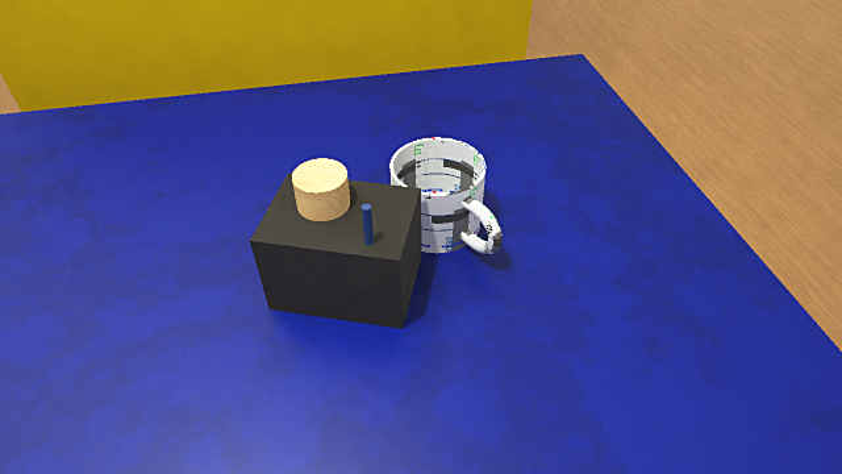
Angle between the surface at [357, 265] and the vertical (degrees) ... 0
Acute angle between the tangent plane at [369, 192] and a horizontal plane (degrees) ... 0
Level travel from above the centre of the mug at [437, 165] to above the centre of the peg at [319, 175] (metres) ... 0.10
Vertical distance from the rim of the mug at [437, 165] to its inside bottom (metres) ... 0.05
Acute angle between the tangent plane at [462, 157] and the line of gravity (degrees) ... 0
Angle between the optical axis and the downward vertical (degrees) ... 46
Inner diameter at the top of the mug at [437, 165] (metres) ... 0.07
